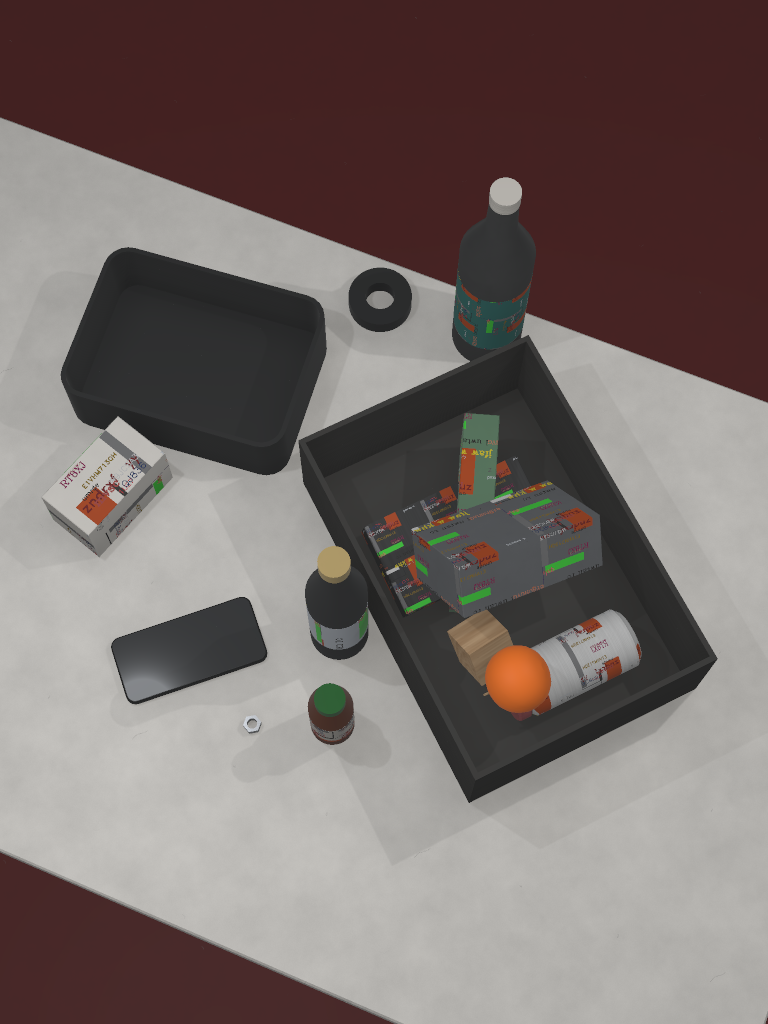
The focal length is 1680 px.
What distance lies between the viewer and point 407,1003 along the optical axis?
1601 millimetres

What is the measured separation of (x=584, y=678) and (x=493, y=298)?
1.276 feet

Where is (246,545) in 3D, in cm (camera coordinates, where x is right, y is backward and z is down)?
(-14.4, -175.7, 3.5)

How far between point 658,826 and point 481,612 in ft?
0.902

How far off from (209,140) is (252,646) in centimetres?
140.3

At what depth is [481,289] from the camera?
5.474 feet

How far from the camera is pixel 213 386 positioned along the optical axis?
5.956 feet

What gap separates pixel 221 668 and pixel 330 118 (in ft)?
4.759

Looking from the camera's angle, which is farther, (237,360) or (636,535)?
(237,360)

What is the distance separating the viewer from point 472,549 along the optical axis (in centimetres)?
158.5

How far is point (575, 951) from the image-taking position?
1.618m

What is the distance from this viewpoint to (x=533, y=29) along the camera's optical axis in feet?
9.676

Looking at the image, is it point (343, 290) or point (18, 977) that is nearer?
point (343, 290)

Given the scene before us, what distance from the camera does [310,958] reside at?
63.60 inches

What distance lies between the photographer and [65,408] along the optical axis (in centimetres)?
180.9

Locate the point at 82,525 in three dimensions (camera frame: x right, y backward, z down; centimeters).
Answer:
(-30.4, -168.9, 1.4)

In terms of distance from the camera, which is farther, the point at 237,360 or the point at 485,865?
the point at 237,360
